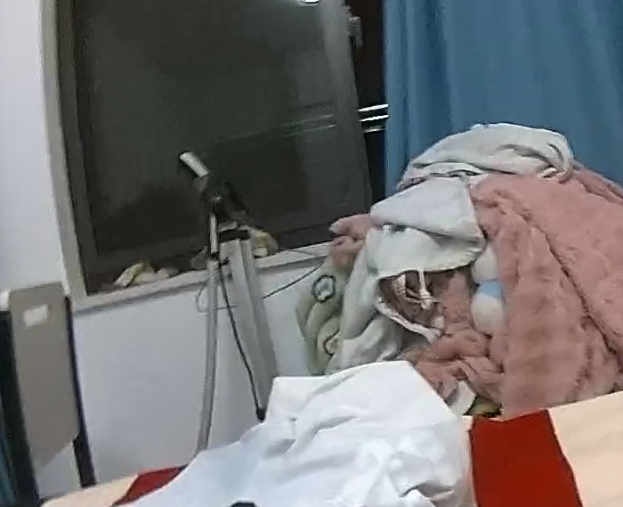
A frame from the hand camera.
how far away is the spot at pixel (97, 132) from the camera in this shot
Answer in m. Format: JSON
Answer:
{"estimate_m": 2.03}
From this vantage point, how far off is the spot at pixel (126, 314)? Answer in m. Format: JSON
Answer:
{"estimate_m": 1.89}
How far does the camera sit from the spot at pixel (331, 164)? Answer in m. Format: JSON
Answer:
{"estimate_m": 1.96}
From this vantage point, how far off is the spot at pixel (360, 129)? Answer in m. Format: JSON
Answer:
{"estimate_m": 1.95}
What's the range from the camera to the spot at pixel (294, 214)? Answer in m. Format: JSON
Answer:
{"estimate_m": 1.97}
From this vantage point, how far off is the spot at pixel (119, 238)? Answer in m. Format: JSON
Answer:
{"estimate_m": 2.02}
Camera-to-spot at pixel (301, 169) range? Answer in m. Format: JSON
Answer:
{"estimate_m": 1.96}
